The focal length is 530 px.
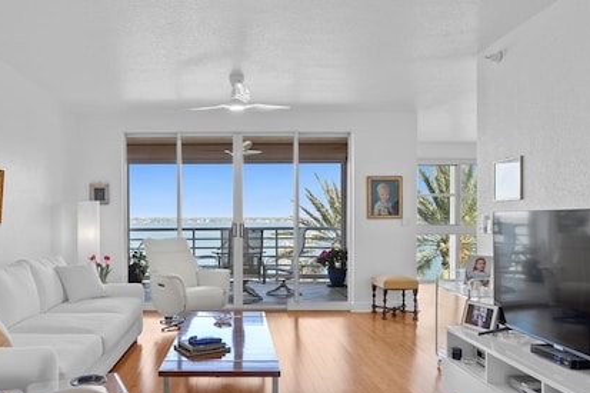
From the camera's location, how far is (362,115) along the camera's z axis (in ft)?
23.3

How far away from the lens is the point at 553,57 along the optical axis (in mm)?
3561

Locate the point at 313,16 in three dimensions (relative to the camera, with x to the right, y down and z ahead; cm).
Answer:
(12, -120, 361)

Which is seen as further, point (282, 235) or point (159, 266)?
point (282, 235)

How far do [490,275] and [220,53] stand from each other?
2716mm

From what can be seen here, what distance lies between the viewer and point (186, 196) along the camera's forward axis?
23.3 ft

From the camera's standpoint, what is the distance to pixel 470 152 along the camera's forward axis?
10128mm

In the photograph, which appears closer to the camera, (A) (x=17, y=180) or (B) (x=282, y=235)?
(A) (x=17, y=180)

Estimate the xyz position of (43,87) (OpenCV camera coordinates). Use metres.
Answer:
(-2.64, -1.14, 5.35)

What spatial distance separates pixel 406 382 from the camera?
4032 millimetres

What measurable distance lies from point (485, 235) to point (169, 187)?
4.25 m

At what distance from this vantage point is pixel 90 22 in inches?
141

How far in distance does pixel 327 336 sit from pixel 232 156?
9.23 ft

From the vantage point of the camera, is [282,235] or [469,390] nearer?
[469,390]

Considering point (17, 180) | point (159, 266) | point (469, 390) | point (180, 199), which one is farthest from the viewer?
point (180, 199)

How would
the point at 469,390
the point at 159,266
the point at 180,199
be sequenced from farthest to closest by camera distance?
the point at 180,199
the point at 159,266
the point at 469,390

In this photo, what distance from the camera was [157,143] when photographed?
280 inches

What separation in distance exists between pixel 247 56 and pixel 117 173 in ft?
10.5

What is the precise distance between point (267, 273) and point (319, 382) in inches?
129

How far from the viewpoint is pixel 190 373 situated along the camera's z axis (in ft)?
9.93

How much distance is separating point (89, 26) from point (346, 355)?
3.45 meters

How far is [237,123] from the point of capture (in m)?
6.97

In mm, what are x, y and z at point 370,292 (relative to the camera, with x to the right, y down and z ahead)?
(978, 1261, 7030)
